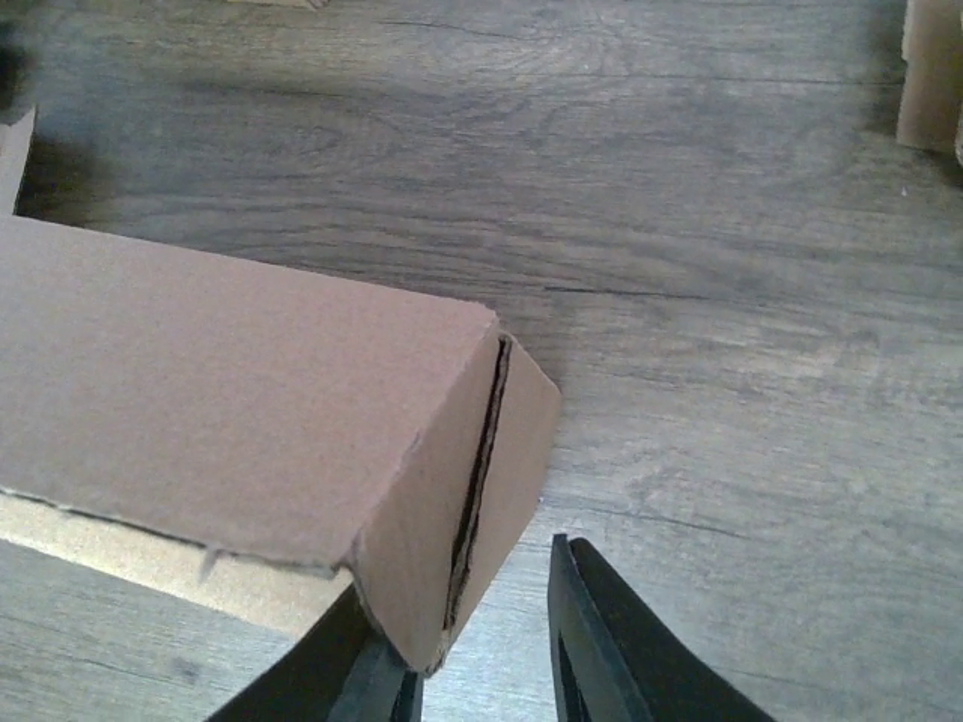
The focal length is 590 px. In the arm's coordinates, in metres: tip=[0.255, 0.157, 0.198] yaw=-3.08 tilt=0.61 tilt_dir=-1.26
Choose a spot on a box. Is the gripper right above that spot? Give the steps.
Box: at (930, 121)
Where the gripper would land: (554, 491)
Offset right in the picture ~ 0.163 m
Offset up in the picture ~ 0.157 m
Picture right, in the arm's axes = (cos(yaw), sin(yaw)) = (cos(-3.08), sin(-3.08)) = (-0.998, -0.062)
Picture up, in the arm's axes = (-sin(yaw), cos(yaw)) = (0.062, -0.998)
Move = offset right * picture right + offset up * picture up = 0.163 * (-0.998, -0.062) + 0.157 * (0.062, -0.998) = (-0.153, -0.167) m
New position = tip + move = (0.255, 0.157) + (-0.153, -0.167) = (0.102, -0.010) m
Distance to move = sqrt((-0.153)**2 + (-0.167)**2) = 0.226 m
Lined up (within 0.02 m)? 0.226 >= 0.02, so no
